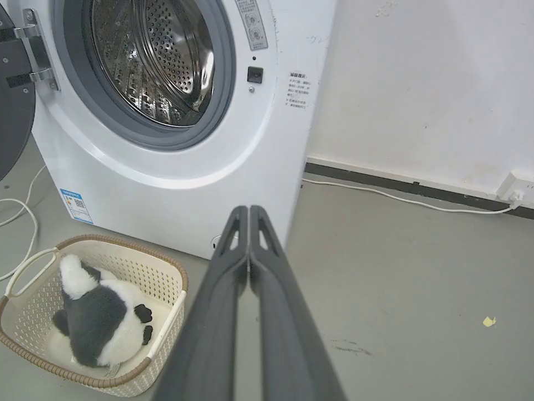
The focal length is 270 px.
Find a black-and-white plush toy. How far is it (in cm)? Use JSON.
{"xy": [103, 318], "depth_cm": 46.8}
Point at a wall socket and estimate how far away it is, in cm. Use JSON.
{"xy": [522, 182], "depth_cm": 82.7}
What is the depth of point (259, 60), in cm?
38.7
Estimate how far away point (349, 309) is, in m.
0.64
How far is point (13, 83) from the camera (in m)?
0.47
